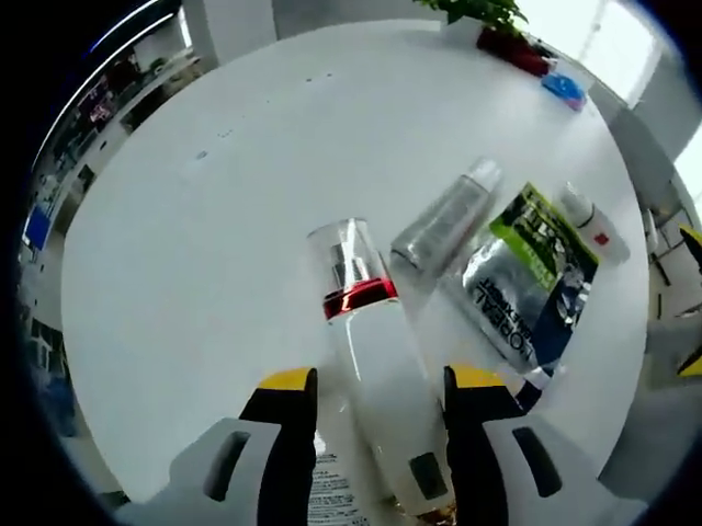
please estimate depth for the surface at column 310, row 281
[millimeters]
146 mm

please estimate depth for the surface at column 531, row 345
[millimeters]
129 mm

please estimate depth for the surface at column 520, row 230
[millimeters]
159 mm

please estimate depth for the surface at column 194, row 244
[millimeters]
153 mm

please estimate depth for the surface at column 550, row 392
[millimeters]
118 mm

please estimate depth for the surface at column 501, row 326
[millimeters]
135 mm

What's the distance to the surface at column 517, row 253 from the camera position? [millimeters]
152 mm

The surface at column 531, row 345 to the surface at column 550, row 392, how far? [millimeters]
46 mm

